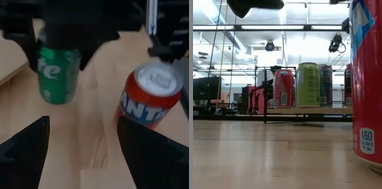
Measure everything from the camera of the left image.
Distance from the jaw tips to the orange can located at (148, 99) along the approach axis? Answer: 0.084 m.
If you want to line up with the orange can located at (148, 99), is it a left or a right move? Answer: Right.
